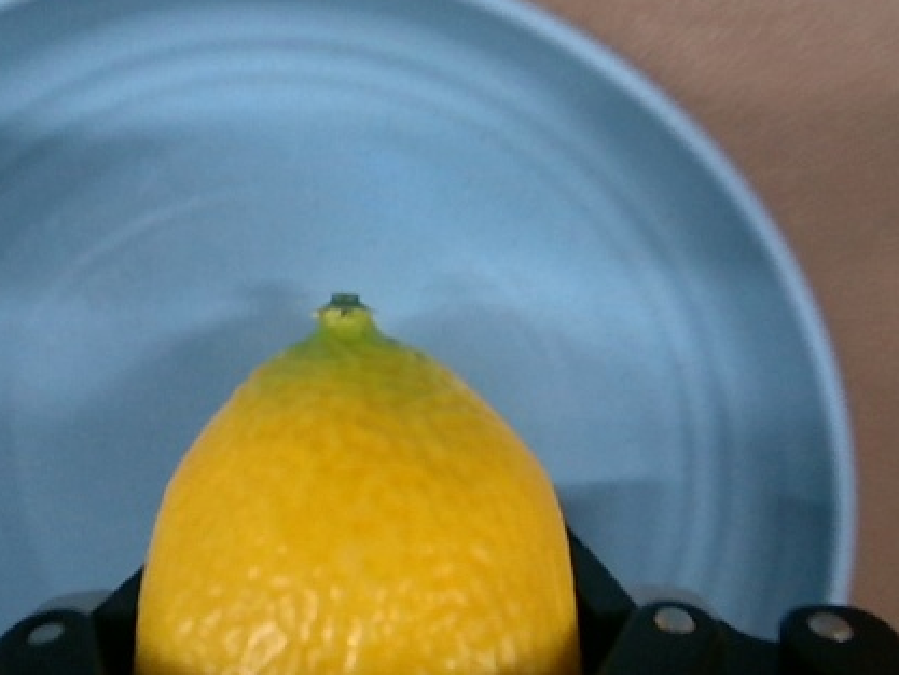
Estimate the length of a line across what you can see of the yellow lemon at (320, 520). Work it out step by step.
Real size ~ 5.4 cm
Edges: (158, 520), (563, 520)
Size in the image = 563 - 158 = 405 px
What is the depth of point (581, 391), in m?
0.15
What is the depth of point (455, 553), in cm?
9.6
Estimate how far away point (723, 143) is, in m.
0.15
